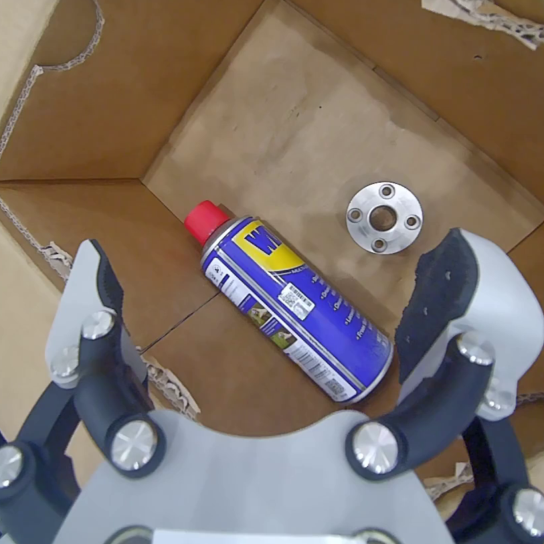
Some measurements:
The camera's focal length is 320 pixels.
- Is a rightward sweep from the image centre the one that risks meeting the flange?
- Yes
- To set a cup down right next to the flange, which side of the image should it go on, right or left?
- Right
